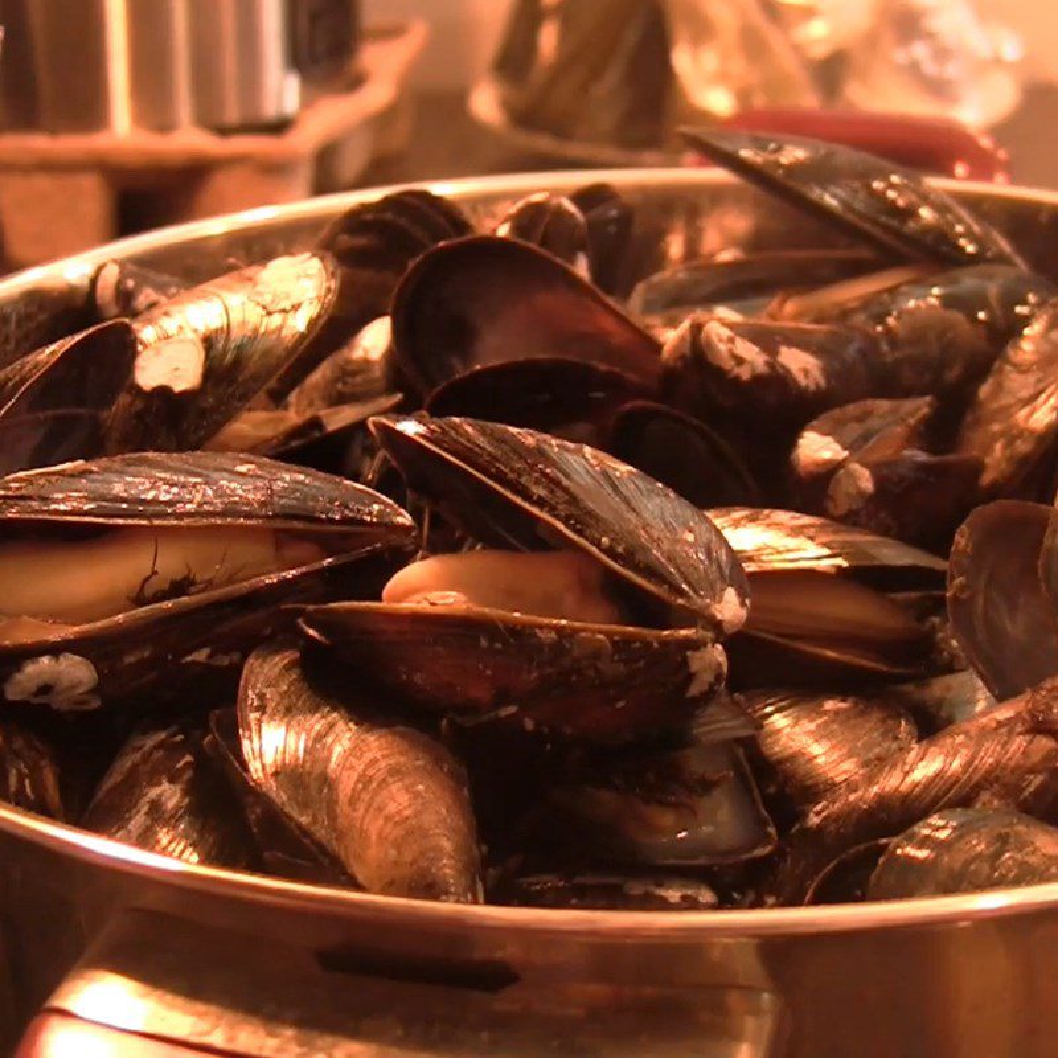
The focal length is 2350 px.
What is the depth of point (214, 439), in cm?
40.2
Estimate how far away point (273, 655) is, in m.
0.335
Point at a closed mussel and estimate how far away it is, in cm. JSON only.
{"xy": [860, 195], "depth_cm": 46.2}
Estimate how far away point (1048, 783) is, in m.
0.322
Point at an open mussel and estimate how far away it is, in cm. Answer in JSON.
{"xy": [553, 601], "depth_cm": 33.8}
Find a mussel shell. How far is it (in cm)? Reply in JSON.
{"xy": [524, 667], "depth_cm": 31.8}
